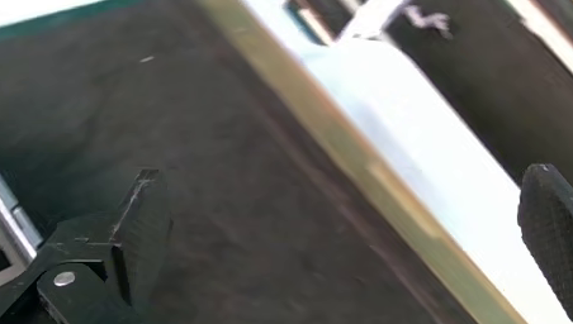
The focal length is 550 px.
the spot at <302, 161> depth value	47 centimetres
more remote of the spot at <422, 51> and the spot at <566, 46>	the spot at <422, 51>
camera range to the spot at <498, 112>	138 centimetres
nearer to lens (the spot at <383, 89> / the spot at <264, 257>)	the spot at <264, 257>
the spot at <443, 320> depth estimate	46 centimetres
